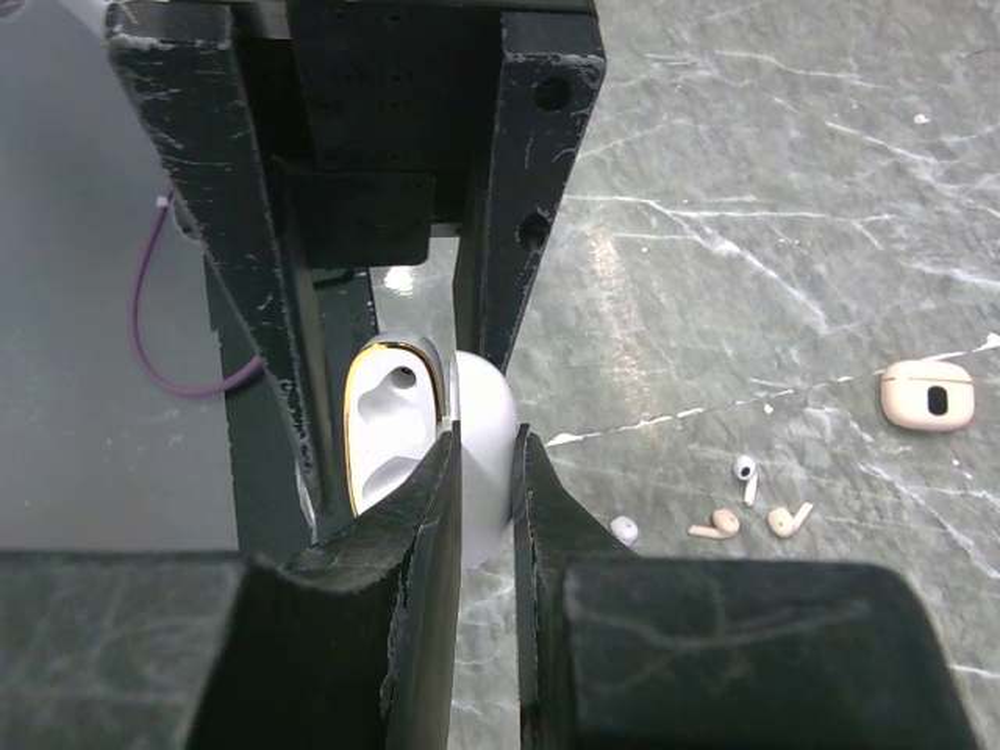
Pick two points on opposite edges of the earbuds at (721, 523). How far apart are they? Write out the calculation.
True size ≈ 3.1 cm
Edges: (690, 534), (738, 518)
Size in the image = √((738 − 690)² + (534 − 518)²) = 51 px
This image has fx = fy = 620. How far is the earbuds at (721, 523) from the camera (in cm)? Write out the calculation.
Depth = focal length × true size ÷ size in the image = 620 × 3.1 ÷ 51 = 37.7 cm
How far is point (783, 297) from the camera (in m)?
0.433
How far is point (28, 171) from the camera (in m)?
0.515
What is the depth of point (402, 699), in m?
0.067
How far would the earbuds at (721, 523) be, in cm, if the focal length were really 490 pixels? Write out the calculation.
Depth = focal length × true size ÷ size in the image = 490 × 3.1 ÷ 51 = 29.8 cm
